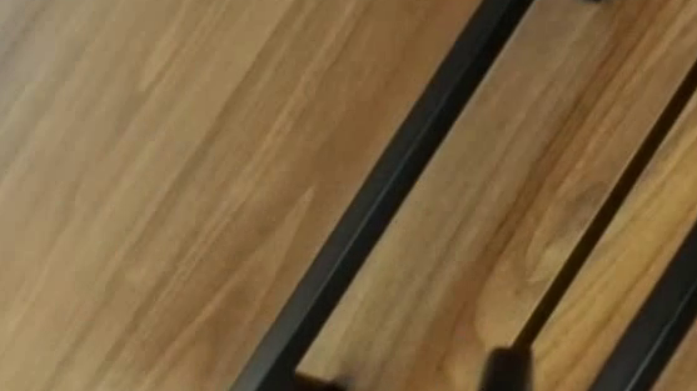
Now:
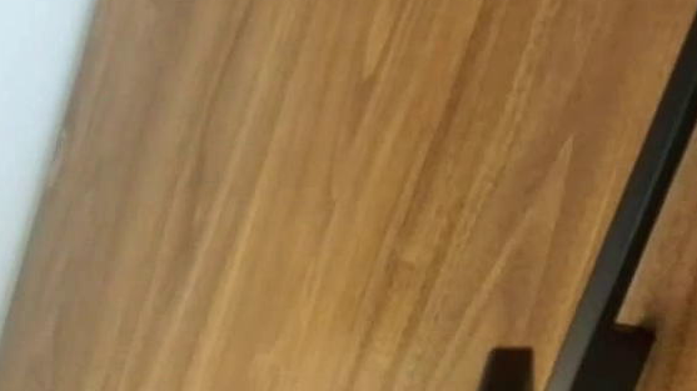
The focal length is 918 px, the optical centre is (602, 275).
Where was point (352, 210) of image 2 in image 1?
[90, 221]
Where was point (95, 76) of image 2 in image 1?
out of view
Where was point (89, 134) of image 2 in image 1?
out of view
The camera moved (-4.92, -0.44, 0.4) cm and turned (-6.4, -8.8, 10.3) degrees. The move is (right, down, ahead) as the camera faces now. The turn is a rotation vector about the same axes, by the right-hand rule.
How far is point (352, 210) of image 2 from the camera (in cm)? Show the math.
Match in image 1: (90, 221)
Lens distortion: small
Without the rotation = (90, 221) rotated by (6.4, 8.8, -10.3) degrees = (248, 200)
Shift in x = 248 - 352 = -104 px
Pixels from centre = 248 - 602 = -354 px
Depth = (focal length * move right - pixels from centre * move ahead) / shift = (918 * (-4.92) - (-354) * 0.4) / (-104) = (-4516.56 - (-141.6)) / (-104) = -4374.96 / (-104) = 42.1 cm
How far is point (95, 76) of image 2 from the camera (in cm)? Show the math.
Match in image 1: out of view, so can't triangulate
Estimated depth ≈ 62.9 cm
